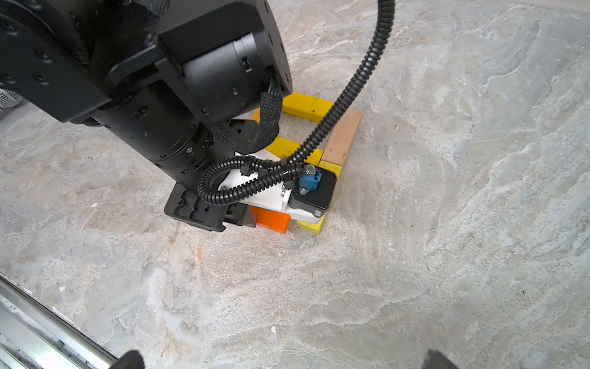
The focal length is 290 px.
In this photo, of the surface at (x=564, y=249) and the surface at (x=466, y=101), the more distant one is the surface at (x=466, y=101).
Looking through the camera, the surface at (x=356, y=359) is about 30.0 centimeters away.
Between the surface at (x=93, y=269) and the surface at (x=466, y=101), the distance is 55.6 centimeters.
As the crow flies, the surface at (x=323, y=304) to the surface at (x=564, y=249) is 27.4 centimeters.
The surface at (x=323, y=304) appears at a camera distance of 32.5 centimeters.
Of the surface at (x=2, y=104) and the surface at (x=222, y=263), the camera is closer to the surface at (x=222, y=263).
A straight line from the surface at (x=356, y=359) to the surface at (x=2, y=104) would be 67.4 centimeters long.
